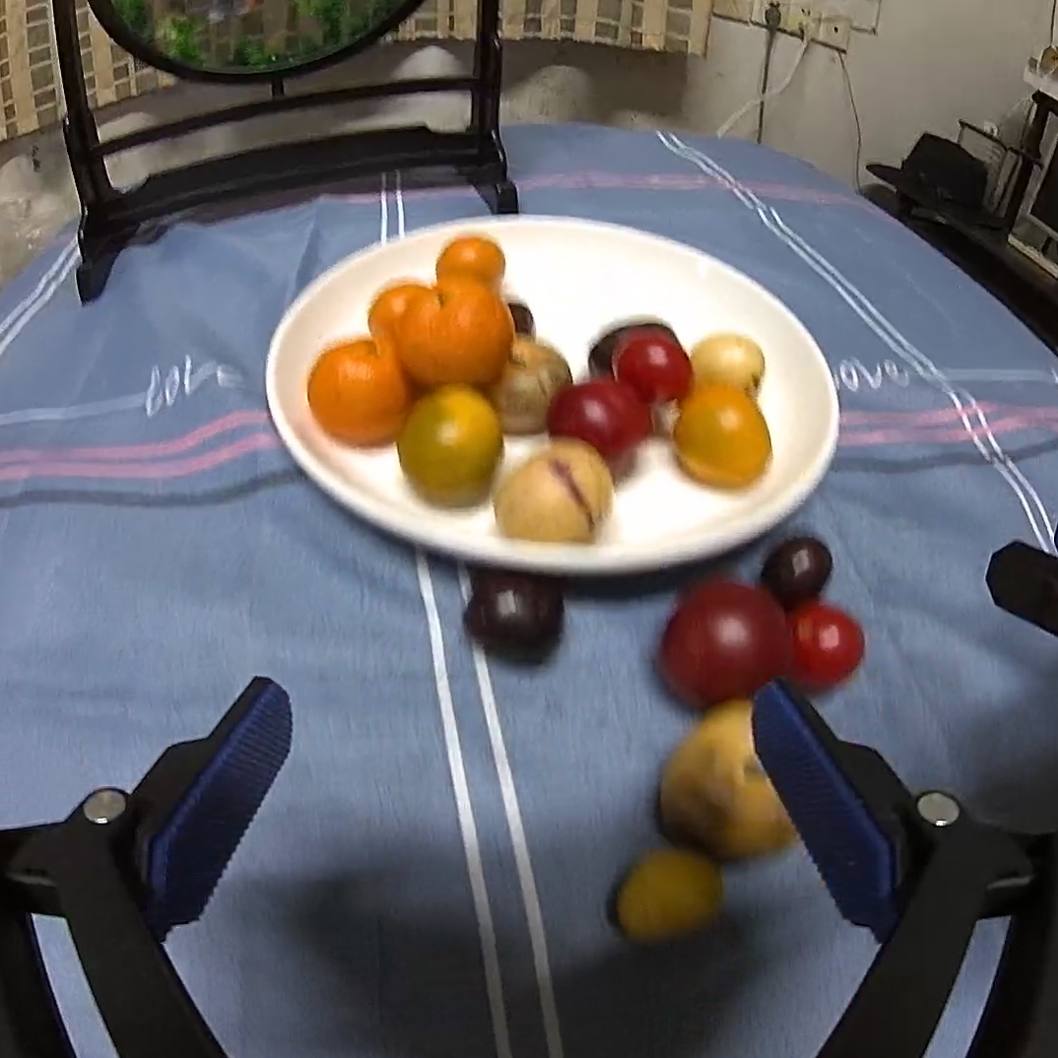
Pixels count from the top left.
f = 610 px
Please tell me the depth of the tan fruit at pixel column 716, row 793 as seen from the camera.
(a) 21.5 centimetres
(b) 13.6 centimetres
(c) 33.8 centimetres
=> b
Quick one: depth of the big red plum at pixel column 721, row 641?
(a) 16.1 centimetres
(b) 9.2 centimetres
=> a
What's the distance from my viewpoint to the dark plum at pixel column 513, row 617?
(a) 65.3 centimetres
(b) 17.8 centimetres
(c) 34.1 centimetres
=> b
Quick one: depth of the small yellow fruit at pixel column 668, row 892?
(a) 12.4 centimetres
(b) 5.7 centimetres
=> a
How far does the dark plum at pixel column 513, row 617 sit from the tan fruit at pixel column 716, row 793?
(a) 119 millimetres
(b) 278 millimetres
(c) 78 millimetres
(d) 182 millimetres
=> c
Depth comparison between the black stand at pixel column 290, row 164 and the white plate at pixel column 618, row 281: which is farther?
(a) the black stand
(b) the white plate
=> a
